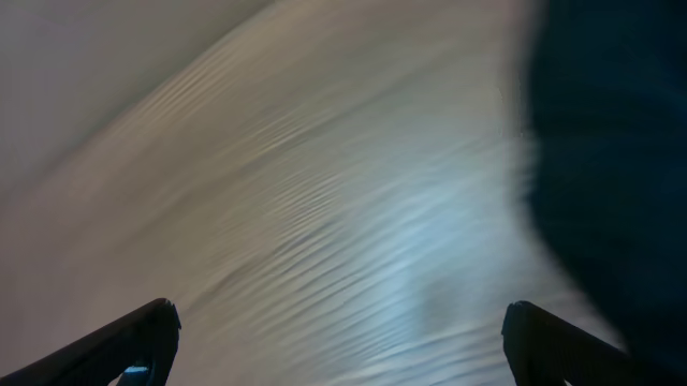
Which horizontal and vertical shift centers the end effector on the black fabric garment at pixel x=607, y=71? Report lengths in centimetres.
19.4 centimeters to the right; 4.7 centimeters up

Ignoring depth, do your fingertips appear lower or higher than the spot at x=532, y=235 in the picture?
lower

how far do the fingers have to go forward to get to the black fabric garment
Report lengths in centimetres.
19.6 centimeters

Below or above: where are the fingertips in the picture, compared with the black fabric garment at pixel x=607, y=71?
below

